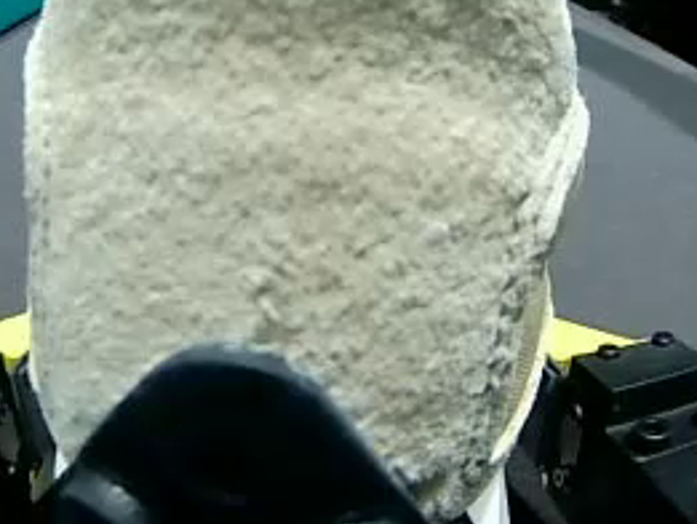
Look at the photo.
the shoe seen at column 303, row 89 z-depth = 2 inches
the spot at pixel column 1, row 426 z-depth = 3 inches
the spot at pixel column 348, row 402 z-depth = 2 inches
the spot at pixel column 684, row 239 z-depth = 8 inches
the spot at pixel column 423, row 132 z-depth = 2 inches
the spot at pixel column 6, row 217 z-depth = 7 inches
